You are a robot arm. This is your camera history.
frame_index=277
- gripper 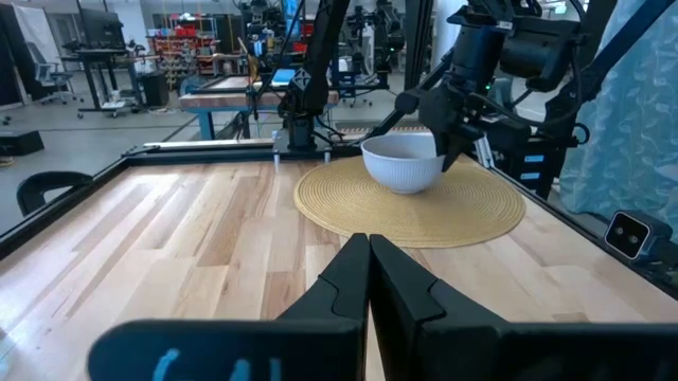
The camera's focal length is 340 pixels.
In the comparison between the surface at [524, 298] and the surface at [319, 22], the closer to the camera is the surface at [524, 298].
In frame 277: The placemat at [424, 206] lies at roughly 0.535 metres from the camera.
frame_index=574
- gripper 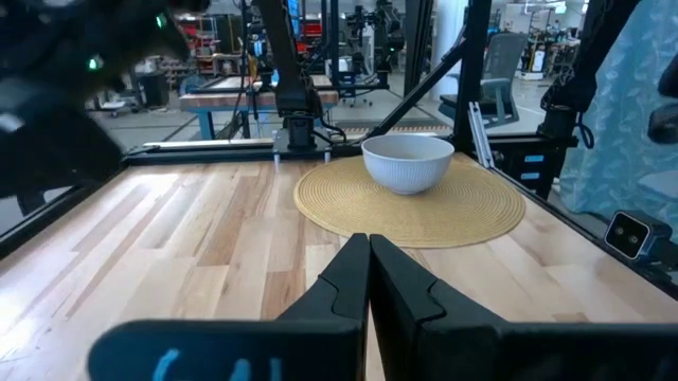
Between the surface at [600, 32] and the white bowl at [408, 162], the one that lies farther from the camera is the surface at [600, 32].
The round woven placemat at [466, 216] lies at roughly 0.507 metres from the camera.
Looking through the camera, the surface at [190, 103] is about 1.584 metres away.
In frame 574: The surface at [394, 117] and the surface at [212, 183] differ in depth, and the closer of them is the surface at [212, 183].
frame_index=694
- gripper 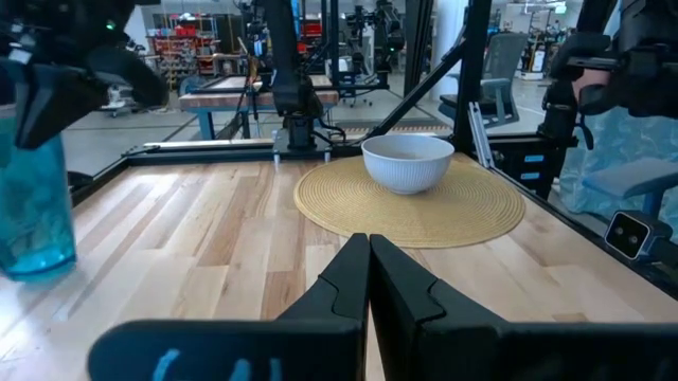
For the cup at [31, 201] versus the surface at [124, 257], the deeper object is the surface at [124, 257].
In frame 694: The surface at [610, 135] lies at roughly 1.612 metres from the camera.
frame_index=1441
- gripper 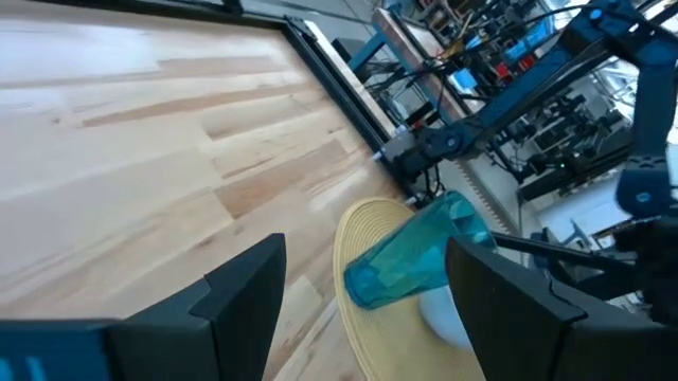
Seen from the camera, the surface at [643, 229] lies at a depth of 0.386 metres.
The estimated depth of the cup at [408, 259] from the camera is 0.357 metres.
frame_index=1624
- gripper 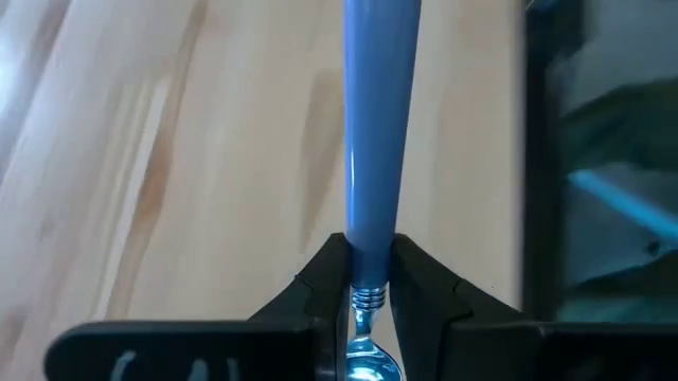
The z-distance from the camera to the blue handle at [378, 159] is 0.081 metres.
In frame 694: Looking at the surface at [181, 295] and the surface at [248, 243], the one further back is the surface at [248, 243].
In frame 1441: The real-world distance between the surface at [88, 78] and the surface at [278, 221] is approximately 0.233 metres.
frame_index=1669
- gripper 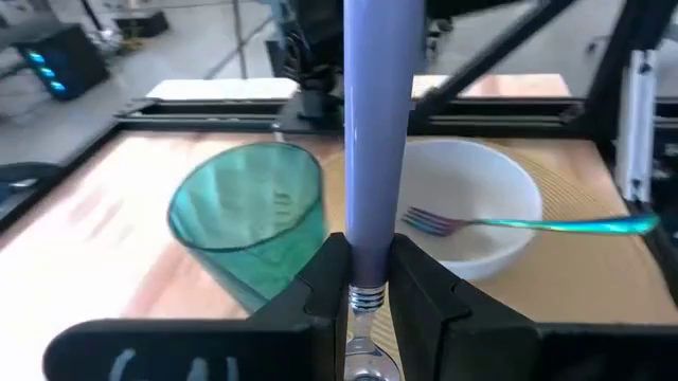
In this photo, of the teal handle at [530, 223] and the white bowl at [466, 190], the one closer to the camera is the teal handle.
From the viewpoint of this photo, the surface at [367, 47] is 0.069 metres away.
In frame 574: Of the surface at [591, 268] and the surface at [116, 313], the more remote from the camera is the surface at [591, 268].
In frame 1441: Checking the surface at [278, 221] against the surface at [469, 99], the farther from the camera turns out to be the surface at [469, 99].
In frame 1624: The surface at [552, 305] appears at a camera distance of 0.200 metres.
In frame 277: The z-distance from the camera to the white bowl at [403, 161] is 0.515 metres.
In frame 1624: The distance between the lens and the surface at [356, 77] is 0.072 metres.
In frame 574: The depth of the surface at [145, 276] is 0.389 metres.
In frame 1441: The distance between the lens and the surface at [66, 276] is 0.234 metres.
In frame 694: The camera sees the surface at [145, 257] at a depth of 0.424 metres.
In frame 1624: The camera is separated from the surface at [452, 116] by 0.226 metres.
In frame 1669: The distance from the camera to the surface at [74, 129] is 2.361 metres.
